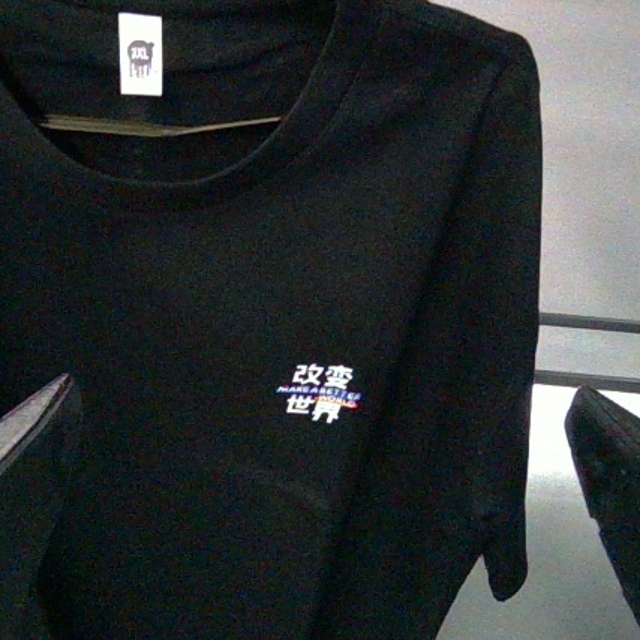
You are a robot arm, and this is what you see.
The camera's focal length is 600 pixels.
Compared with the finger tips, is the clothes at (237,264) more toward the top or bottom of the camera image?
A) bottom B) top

B)

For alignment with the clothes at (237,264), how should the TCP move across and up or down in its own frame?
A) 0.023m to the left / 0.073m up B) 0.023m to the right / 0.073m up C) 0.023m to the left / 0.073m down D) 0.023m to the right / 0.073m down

C)

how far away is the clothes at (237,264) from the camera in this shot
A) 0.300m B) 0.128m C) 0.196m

A)

